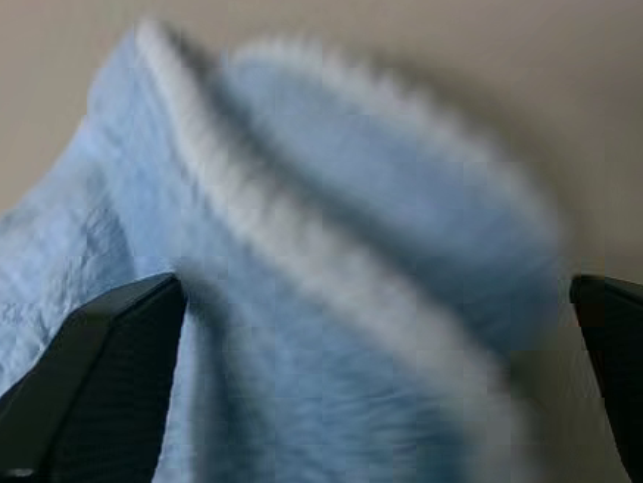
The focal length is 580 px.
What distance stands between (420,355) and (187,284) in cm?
4.1

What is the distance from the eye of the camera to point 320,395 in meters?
0.083

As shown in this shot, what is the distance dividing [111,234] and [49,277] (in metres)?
0.015

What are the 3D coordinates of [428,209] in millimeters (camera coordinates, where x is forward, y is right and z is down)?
(94, 17, -5)

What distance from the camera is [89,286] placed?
4.45 inches

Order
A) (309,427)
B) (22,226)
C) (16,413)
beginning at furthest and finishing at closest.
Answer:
(22,226), (309,427), (16,413)

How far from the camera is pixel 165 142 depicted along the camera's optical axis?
4.15 inches

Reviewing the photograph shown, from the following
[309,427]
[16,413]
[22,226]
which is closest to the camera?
[16,413]

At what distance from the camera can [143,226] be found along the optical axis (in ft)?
0.361

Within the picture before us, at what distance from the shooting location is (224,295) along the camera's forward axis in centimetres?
9.1

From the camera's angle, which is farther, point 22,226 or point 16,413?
point 22,226

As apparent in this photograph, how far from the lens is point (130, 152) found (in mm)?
116

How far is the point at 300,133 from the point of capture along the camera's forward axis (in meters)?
0.108

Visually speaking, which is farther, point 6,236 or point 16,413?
point 6,236

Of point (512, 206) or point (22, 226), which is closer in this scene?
point (512, 206)

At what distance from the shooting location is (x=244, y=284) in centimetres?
8.9

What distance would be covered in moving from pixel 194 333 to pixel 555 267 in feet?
0.197

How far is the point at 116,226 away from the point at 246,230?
41 mm

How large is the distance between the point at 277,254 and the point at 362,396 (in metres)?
0.023

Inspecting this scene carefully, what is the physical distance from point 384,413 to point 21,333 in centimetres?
7.7

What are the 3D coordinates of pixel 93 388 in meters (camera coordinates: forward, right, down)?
(0.066, -0.026, 0.017)

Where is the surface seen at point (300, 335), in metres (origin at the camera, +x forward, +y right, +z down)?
(0.084, -0.003, 0.013)

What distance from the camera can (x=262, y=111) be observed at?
0.357ft
